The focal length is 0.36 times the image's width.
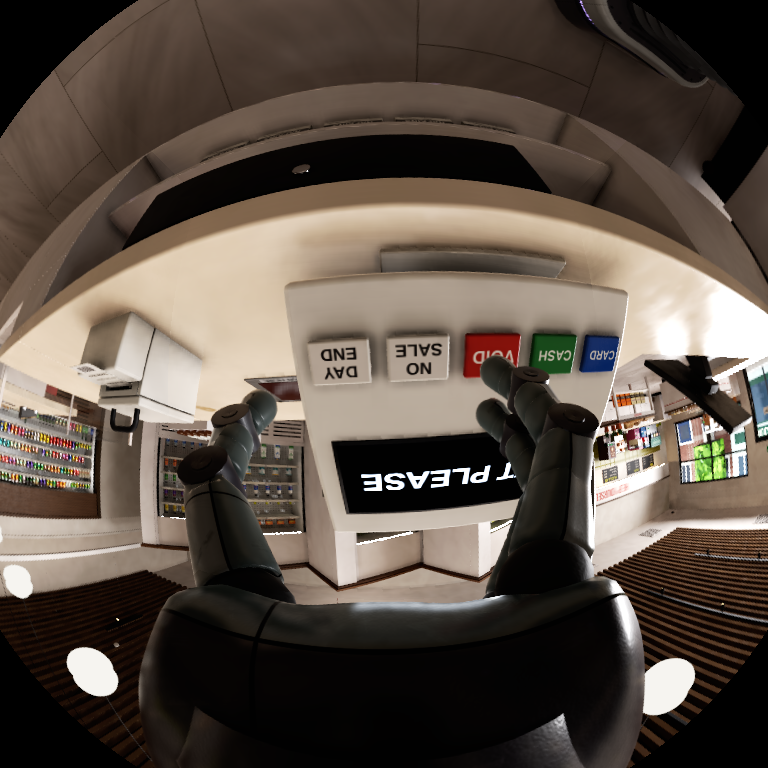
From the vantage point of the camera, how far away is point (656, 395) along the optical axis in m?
5.260

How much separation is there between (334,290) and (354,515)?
0.734ft

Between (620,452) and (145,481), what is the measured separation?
9.989 meters

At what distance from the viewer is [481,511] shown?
27.1 cm

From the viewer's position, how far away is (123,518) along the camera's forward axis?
3.110 m

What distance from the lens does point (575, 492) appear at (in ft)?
0.149

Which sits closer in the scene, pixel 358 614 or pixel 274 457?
pixel 358 614

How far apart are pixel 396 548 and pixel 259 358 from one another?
335.2 centimetres

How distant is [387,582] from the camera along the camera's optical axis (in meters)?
4.862

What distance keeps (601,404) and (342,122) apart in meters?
0.752

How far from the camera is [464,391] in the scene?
0.209 meters

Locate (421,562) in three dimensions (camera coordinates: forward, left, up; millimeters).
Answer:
(3089, -497, -2364)

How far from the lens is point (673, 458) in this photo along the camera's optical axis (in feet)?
16.070

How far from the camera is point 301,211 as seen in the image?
0.493ft

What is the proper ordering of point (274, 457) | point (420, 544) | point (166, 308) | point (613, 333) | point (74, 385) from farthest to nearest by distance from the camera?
point (274, 457) → point (420, 544) → point (74, 385) → point (166, 308) → point (613, 333)

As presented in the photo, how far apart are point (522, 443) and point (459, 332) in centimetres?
11.0

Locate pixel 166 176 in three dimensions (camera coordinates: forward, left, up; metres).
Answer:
(0.458, 0.641, 0.611)

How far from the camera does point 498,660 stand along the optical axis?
1.7 centimetres

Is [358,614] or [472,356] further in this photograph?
[472,356]

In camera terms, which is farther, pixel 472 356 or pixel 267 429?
pixel 267 429

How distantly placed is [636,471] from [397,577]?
279.51 inches

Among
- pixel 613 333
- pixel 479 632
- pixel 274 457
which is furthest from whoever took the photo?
pixel 274 457

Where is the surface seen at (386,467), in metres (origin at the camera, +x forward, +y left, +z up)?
(0.237, -0.002, -0.074)
